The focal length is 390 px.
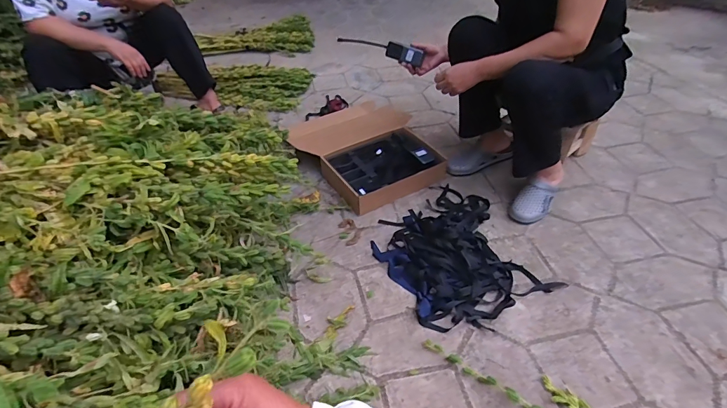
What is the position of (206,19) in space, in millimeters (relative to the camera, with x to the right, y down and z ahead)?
(-956, -1123, 2378)

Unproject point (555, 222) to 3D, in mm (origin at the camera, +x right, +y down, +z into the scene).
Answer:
(557, 54, 1131)

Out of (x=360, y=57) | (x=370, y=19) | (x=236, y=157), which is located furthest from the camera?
(x=370, y=19)

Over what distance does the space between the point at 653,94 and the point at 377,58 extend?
120.3 cm

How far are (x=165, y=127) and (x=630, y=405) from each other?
105.4cm

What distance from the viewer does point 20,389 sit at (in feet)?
1.549

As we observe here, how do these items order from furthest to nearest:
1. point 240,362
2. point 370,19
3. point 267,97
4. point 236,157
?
point 370,19, point 267,97, point 236,157, point 240,362

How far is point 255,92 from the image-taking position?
1723mm

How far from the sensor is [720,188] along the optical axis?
3.861 feet

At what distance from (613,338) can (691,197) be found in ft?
1.974

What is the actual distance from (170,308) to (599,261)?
39.99 inches

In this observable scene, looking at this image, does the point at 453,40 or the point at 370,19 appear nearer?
the point at 453,40

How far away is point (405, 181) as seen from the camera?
48.34 inches

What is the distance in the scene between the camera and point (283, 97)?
1.703 m

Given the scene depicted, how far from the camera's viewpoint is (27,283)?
57.7cm

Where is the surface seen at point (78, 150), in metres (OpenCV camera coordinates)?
(-0.524, -0.099, 0.718)

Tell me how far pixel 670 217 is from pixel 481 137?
1.871 ft

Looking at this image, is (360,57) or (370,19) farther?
(370,19)

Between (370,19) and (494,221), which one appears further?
(370,19)

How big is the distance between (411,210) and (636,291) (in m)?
0.604

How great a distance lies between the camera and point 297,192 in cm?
131.4

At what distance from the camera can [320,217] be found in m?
1.196

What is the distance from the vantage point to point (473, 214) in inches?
45.35
